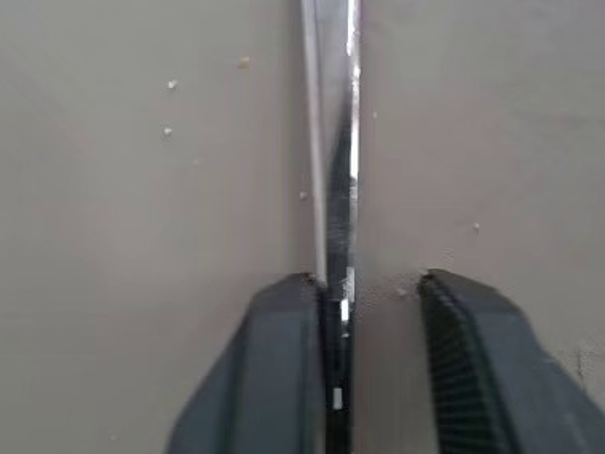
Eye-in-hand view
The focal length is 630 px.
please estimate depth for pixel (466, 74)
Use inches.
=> About 4.0 in.
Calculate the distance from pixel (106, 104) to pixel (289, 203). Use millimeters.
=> I get 33 mm.
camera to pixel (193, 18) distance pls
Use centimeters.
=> 10.0 cm, roughly.
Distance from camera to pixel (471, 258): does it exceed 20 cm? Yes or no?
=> no
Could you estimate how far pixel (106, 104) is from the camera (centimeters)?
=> Roughly 10.1 cm.
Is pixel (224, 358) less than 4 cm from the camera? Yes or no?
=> no
